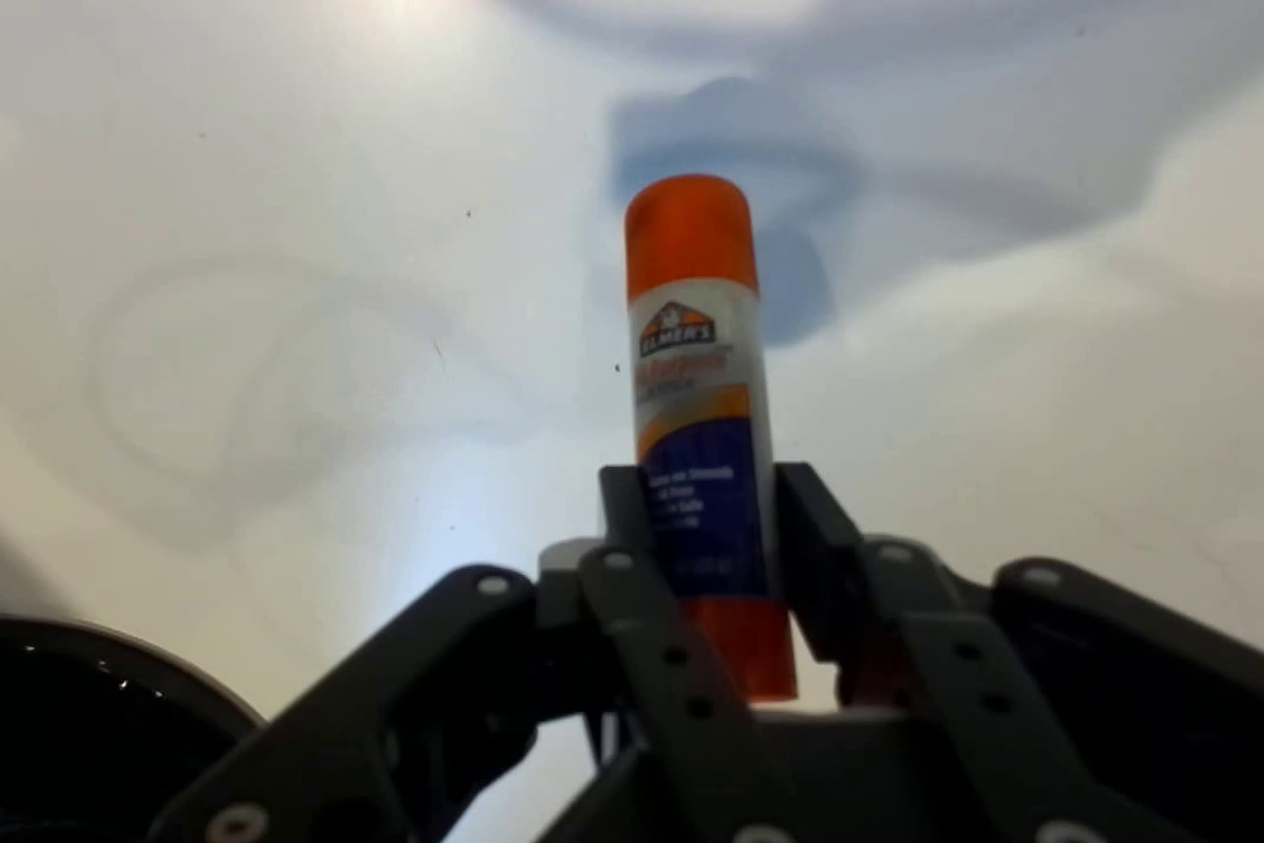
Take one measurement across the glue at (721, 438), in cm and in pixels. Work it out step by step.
Actual size ~ 2.5 cm
Edge pixels: (636, 447), (769, 434)
Apparent size = sqrt((769 - 636)**2 + (447 - 434)**2) = 134 px
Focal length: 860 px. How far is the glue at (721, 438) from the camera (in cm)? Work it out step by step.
Depth = focal length * actual size / apparent size = 860 * 2.5 / 134 = 16.0 cm
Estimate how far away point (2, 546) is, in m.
0.325
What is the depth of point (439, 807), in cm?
10.5
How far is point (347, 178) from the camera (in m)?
0.242
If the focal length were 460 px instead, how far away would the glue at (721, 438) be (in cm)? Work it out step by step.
Depth = focal length * actual size / apparent size = 460 * 2.5 / 134 = 8.6 cm
